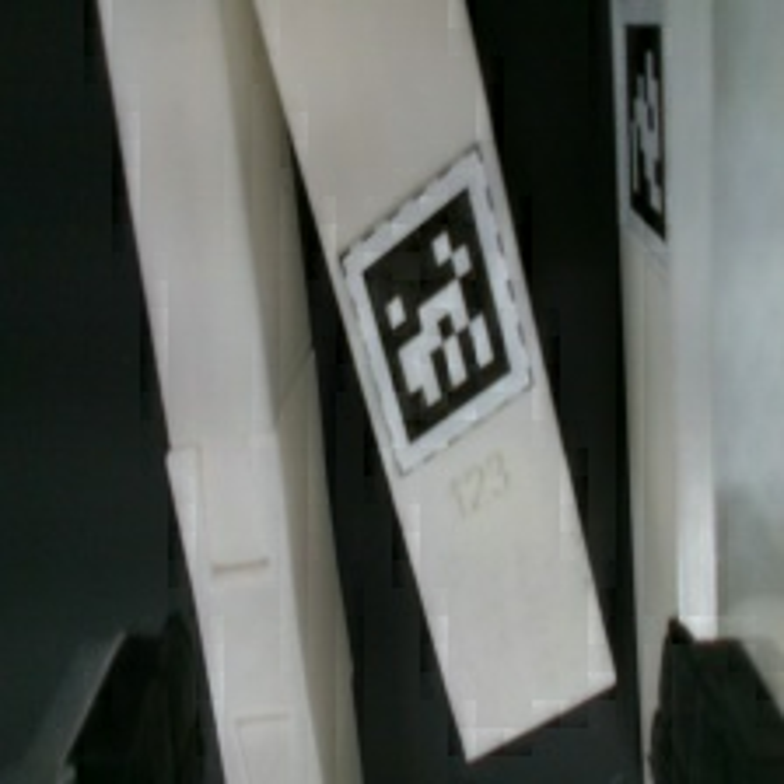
The depth of the square tag near (x=432, y=288) is 4 inches.
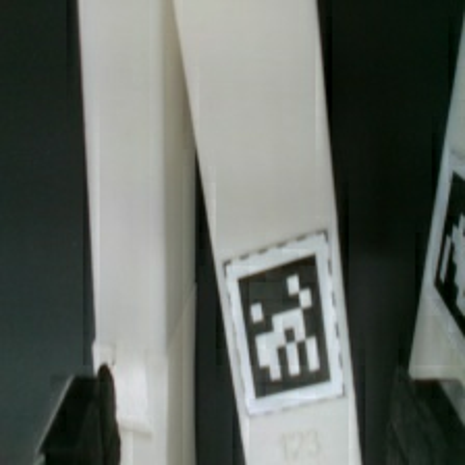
The depth of the square tag near (x=281, y=299) is 3 inches.
